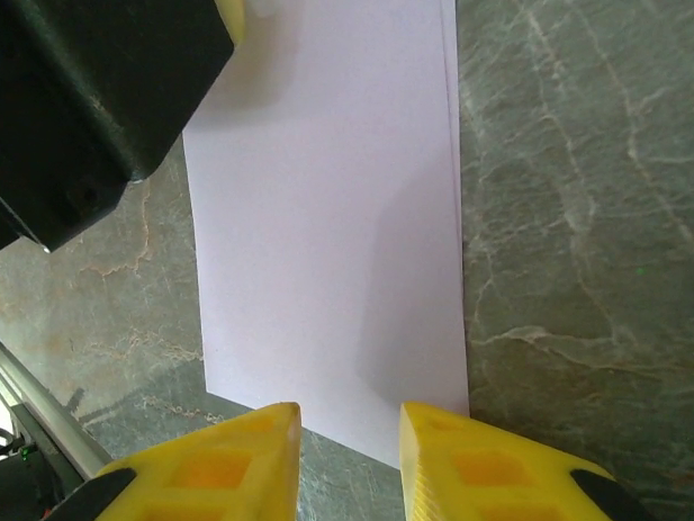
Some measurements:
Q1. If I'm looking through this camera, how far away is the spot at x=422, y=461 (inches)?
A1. Maybe 2.7 in.

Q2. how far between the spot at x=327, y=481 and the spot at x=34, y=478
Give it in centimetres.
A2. Roughly 32.2 cm in a straight line.

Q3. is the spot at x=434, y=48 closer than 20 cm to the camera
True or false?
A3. true

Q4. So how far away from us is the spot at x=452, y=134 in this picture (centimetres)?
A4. Roughly 8.1 cm from the viewpoint.

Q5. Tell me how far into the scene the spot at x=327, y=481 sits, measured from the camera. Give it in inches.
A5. I'd estimate 4.8 in.

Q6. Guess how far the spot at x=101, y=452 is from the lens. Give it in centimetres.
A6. It's 26.9 cm away.

